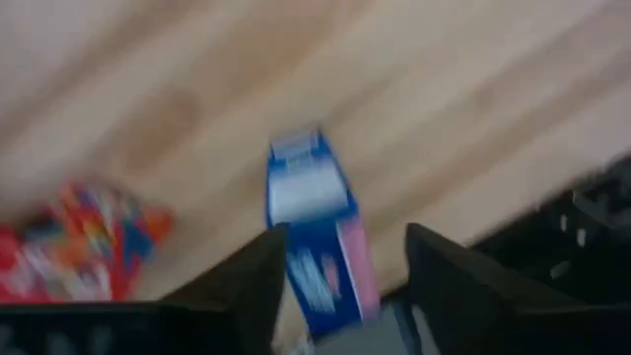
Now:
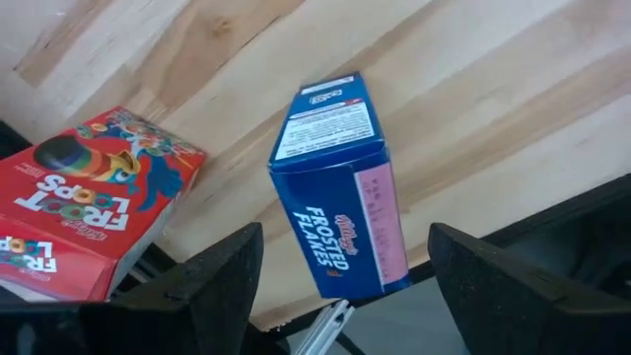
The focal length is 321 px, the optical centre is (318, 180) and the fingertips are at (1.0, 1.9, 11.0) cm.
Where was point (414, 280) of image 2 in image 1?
[382, 309]
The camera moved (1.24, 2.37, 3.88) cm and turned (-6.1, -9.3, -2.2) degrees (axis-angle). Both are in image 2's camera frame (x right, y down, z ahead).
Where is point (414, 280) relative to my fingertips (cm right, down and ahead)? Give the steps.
Same point in image 1: (382, 309)
Lens distortion: too large to triangulate
Depth ≈ 30.4 cm
Right of the camera = (x - centre x) × depth / focal length = (414 - 318) × 30.4 / 321 = 9.1 cm
Down from the camera = (y - centre y) × depth / focal length = (280 - 180) × 30.4 / 321 = 9.5 cm
Offset = (right, down, depth) - fingertips = (9.1, 9.5, 30.4) - (1.0, 1.9, 11.0) = (8.1, 7.6, 19.4) cm
Would the fingertips close on that exact spot? no
